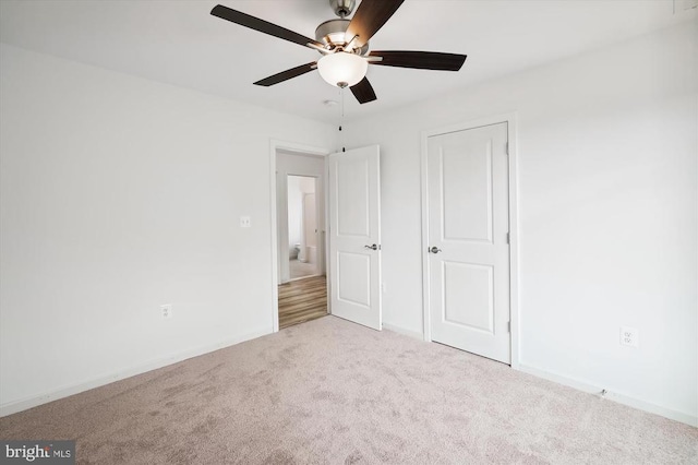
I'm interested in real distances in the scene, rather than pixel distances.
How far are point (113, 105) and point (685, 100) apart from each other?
12.9ft

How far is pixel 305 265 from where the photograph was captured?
831 cm

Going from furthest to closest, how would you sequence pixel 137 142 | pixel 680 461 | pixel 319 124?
pixel 319 124, pixel 137 142, pixel 680 461

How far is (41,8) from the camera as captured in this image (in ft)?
5.93

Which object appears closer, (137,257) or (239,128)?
(137,257)

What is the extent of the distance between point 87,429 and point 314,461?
1439 mm

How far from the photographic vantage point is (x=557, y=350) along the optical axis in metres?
2.54

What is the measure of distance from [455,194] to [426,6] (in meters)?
1.65

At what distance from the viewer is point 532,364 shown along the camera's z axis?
2674mm

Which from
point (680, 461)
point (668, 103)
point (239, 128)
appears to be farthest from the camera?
point (239, 128)

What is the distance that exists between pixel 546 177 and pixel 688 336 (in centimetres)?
130

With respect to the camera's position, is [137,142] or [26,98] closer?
[26,98]

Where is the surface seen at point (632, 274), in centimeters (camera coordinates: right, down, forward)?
(188, 28, 222)

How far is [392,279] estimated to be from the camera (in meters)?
3.68

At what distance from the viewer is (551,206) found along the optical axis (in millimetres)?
2533

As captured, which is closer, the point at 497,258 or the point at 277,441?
the point at 277,441

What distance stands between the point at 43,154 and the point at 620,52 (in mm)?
3988

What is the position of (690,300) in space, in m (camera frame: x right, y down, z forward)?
(2.07, 0.41, 2.03)

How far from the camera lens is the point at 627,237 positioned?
7.30 ft

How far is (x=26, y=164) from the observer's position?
226 centimetres

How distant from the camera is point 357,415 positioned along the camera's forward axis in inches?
83.7

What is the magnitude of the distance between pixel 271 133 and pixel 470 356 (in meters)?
2.96

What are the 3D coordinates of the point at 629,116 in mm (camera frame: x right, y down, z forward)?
(1853, -766, 2203)
